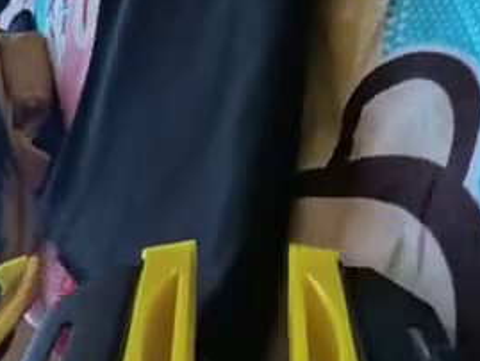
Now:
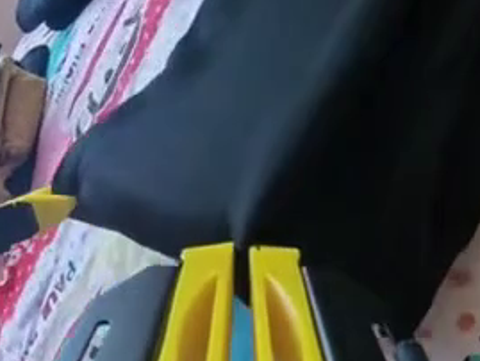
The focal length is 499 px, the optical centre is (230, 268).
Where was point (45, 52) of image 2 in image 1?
[28, 14]
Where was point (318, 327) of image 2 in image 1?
moved
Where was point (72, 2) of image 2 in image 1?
out of view
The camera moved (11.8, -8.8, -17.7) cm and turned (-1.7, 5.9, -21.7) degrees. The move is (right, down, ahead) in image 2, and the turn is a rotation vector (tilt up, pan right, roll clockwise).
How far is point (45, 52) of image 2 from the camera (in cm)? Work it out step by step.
Match in image 1: (28, 14)
Lens distortion: too large to triangulate
Estimated depth ~ 70.0 cm
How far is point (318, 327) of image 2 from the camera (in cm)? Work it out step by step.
Match in image 1: it moved, so can't triangulate
Estimated depth ~ 9.7 cm
